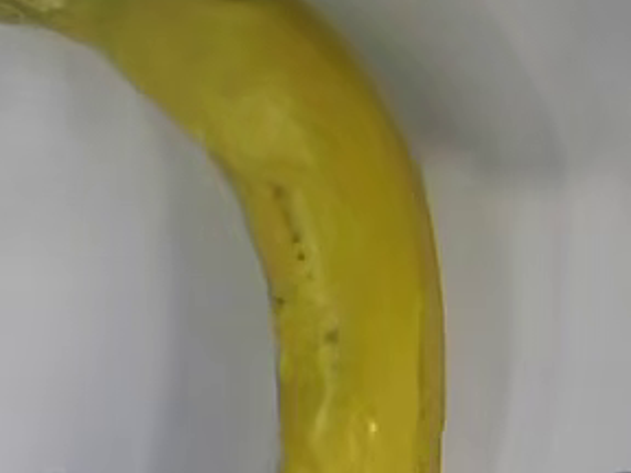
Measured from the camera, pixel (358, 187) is 19.1 cm away.
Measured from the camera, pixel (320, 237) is 19.1 cm away.
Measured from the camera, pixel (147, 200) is 23.1 cm away.
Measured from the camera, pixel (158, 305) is 23.3 cm away.
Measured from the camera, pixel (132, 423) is 23.5 cm away.
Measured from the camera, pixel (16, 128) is 23.3 cm away.
